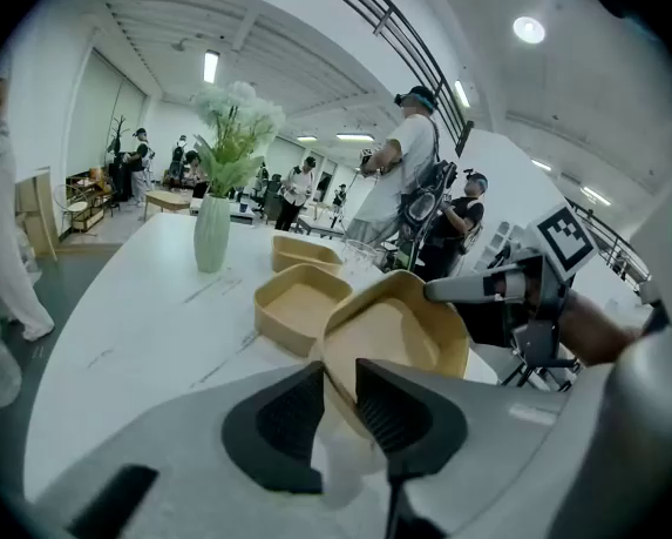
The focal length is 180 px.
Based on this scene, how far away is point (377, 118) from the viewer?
278.1 cm

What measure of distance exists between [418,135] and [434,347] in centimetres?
102.0

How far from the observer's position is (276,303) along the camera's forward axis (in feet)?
0.871

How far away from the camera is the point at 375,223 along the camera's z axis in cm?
98.3

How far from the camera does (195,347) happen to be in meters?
0.155

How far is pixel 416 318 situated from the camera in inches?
8.45

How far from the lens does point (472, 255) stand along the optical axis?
3.052 metres

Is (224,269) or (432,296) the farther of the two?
(224,269)

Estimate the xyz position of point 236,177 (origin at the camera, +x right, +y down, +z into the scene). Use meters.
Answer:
(-0.147, -0.137, 0.228)

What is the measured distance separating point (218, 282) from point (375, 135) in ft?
15.674

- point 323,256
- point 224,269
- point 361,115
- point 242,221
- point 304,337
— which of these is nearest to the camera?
point 304,337

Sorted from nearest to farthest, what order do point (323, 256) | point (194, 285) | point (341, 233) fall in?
1. point (194, 285)
2. point (323, 256)
3. point (341, 233)

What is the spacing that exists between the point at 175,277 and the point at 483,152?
15.901 ft

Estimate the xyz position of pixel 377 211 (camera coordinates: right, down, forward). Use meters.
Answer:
(0.231, -0.325, 0.964)

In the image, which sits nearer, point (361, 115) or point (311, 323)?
point (311, 323)

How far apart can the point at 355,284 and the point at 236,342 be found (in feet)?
1.055

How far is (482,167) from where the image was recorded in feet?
9.096

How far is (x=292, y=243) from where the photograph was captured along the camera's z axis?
44.3 cm

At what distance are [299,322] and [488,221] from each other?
4.097m

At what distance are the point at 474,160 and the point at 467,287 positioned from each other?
14.941 ft

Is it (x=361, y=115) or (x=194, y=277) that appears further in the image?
(x=361, y=115)

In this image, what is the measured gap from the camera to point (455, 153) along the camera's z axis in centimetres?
297.8

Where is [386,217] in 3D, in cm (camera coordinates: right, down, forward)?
(28.3, -29.1, 96.0)
